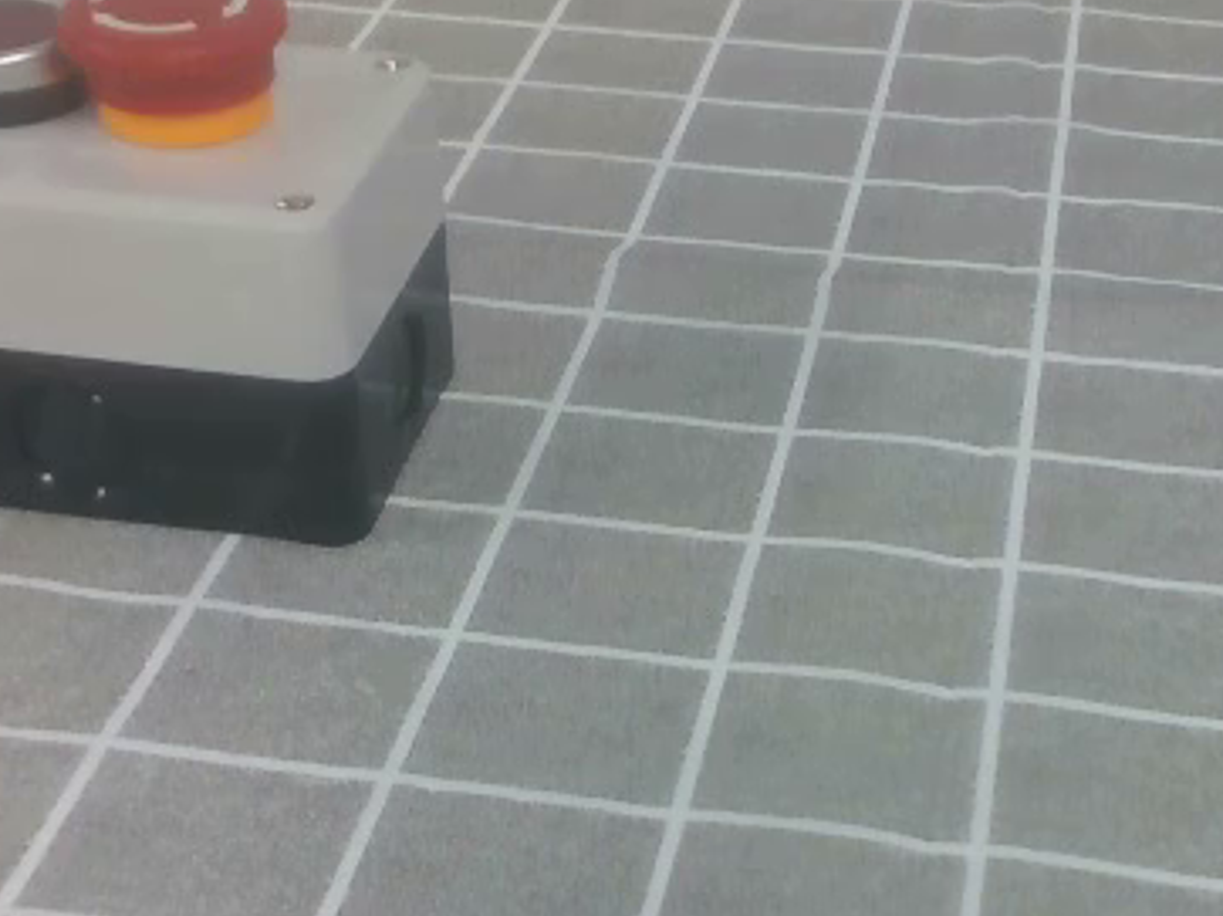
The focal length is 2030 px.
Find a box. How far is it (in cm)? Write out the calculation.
Position in the image: (55, 268)
Edge pixels: (65, 8), (65, 512)
Apparent size = 512 − 8 = 504 px
Actual size ≈ 9.1 cm
Distance from the camera = focal length × actual size ÷ apparent size = 2030 × 9.1 ÷ 504 = 36.7 cm
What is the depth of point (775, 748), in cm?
34.0
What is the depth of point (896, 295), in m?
0.459
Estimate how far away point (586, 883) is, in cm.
31.5
